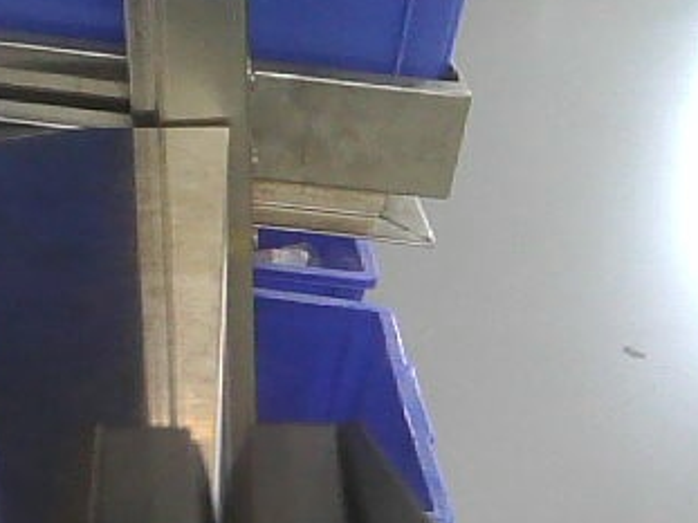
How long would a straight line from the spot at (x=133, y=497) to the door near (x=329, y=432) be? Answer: Not found
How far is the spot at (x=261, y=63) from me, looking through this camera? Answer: 63.1 cm
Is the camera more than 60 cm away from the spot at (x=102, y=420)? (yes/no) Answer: No
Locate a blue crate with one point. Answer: (x=346, y=371)
